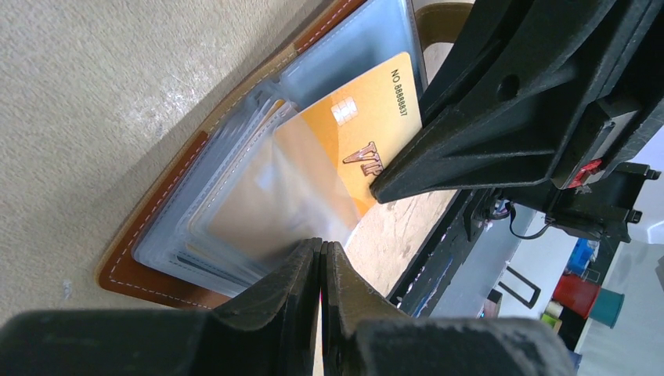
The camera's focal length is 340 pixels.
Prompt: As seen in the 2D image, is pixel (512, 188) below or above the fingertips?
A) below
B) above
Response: B

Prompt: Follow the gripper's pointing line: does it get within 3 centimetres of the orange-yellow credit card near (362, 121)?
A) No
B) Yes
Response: A

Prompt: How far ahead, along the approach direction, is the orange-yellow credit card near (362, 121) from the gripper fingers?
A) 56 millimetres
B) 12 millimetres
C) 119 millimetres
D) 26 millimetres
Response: D

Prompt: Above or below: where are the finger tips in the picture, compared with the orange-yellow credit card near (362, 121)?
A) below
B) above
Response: A

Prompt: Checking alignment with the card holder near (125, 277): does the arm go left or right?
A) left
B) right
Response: A

